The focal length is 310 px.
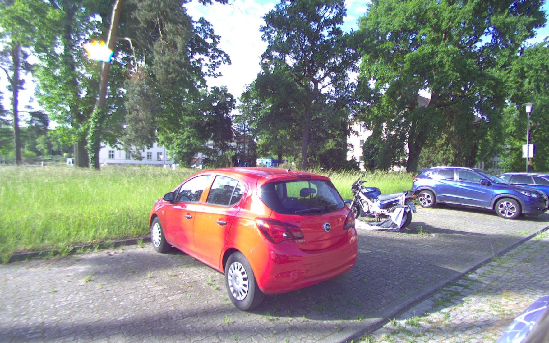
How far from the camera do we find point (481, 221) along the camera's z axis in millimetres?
9026

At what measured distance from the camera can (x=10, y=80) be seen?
33867 mm

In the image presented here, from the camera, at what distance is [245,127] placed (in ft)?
168

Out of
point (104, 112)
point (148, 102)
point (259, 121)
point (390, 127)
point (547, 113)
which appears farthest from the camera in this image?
point (547, 113)

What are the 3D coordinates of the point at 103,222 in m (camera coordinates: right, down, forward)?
(-3.32, 0.96, 6.05)

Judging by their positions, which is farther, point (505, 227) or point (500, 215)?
point (500, 215)

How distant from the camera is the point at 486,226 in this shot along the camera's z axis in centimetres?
823

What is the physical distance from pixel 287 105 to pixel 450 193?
2010cm

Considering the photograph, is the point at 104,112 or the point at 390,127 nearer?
the point at 104,112

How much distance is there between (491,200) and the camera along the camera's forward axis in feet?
33.6

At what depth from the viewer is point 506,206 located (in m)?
10.1

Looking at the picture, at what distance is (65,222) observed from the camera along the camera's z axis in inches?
225

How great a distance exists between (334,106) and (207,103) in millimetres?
29636

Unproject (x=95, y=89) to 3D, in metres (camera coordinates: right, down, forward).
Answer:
(-13.05, -5.77, 22.58)

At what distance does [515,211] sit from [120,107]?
2411 cm

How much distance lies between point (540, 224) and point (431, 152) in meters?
43.6

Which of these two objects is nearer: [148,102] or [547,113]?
[148,102]

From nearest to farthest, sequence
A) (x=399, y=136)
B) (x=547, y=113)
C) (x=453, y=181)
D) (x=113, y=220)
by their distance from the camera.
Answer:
(x=113, y=220) → (x=453, y=181) → (x=399, y=136) → (x=547, y=113)

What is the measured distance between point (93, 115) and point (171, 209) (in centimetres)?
2032

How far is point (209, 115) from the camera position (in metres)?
50.0

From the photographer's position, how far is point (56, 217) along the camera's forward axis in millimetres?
5950

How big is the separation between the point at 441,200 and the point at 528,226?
10.5 ft

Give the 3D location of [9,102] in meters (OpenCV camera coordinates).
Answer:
(-30.53, -7.63, 35.82)
